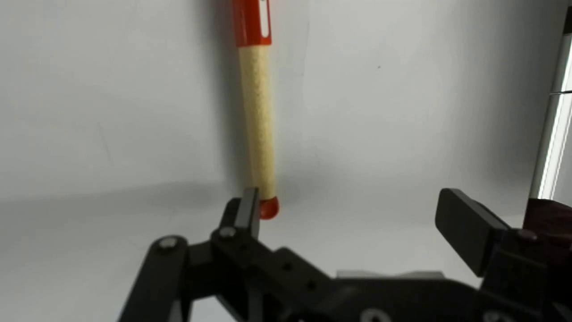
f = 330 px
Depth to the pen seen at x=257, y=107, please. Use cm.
15.2 cm

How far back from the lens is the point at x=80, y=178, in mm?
145 mm

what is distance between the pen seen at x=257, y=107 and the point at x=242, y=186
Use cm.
4.2 cm

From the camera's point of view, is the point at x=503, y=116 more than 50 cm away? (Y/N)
N

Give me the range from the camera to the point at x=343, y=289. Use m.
0.082 m

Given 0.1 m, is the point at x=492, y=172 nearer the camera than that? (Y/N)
N

